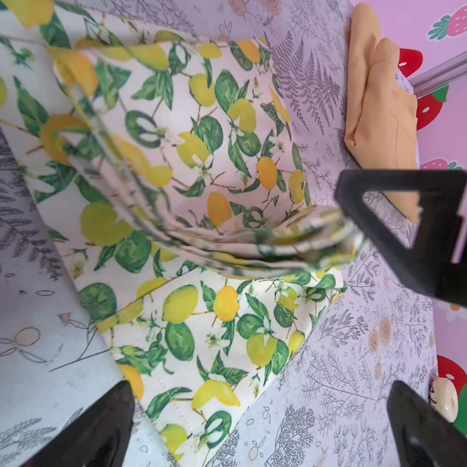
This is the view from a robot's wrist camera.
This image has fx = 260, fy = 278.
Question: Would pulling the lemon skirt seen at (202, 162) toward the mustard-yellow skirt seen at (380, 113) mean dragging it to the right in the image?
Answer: Yes.

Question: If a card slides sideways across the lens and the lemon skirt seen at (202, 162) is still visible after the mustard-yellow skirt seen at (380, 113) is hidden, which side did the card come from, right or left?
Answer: Right.

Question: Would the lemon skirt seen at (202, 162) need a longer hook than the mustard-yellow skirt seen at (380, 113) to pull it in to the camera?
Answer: No.

